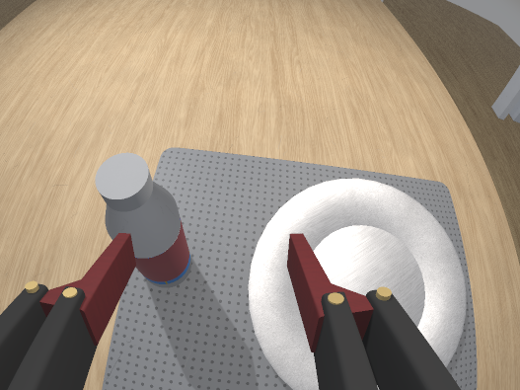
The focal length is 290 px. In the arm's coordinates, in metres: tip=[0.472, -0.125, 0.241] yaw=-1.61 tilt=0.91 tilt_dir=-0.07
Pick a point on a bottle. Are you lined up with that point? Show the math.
Bottle: at (144, 219)
Going straight down, the gripper lands at: (215, 309)
Offset right in the image ≈ -0.039 m
Offset up in the image ≈ 0.029 m
Image right, in the arm's axes = (cos(yaw), sin(yaw)) = (cos(-1.61), sin(-1.61)) = (-0.039, -0.999)
Image up, in the arm's axes = (-sin(yaw), cos(yaw)) = (0.999, -0.039)
Move = offset right * image right + offset up * image up = -0.039 * (-0.039, -0.999) + 0.029 * (0.999, -0.039) = (0.030, 0.038) m
New position = tip + move = (0.472, -0.125) + (0.030, 0.038) = (0.502, -0.087) m
Distance to move = sqrt(0.030^2 + 0.038^2) = 0.048 m
Lined up (within 0.02 m)? 0.048 >= 0.02, so no
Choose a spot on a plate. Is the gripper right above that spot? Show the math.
Plate: at (359, 259)
Going straight down, the gripper lands at: (215, 309)
Offset right in the image ≈ 0.146 m
Offset up in the image ≈ 0.044 m
Image right, in the arm's axes = (cos(yaw), sin(yaw)) = (cos(-1.61), sin(-1.61)) = (-0.039, -0.999)
Image up, in the arm's axes = (-sin(yaw), cos(yaw)) = (0.999, -0.039)
Move = offset right * image right + offset up * image up = 0.146 * (-0.039, -0.999) + 0.044 * (0.999, -0.039) = (0.038, -0.148) m
New position = tip + move = (0.472, -0.125) + (0.038, -0.148) = (0.510, -0.273) m
Distance to move = sqrt(0.038^2 + (-0.148)^2) = 0.153 m
Lined up (within 0.02 m)? 0.153 >= 0.02, so no
